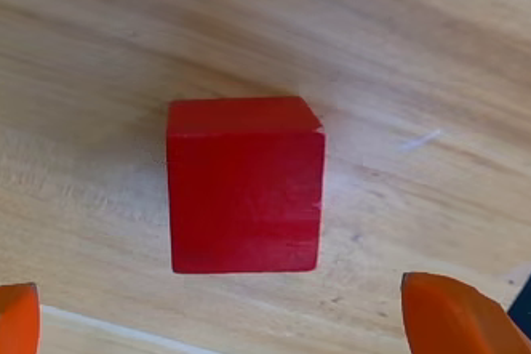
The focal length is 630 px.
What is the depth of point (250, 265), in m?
0.172
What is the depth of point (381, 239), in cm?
21.3
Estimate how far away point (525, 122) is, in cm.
19.4
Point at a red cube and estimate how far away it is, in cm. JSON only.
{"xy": [245, 157], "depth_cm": 15.8}
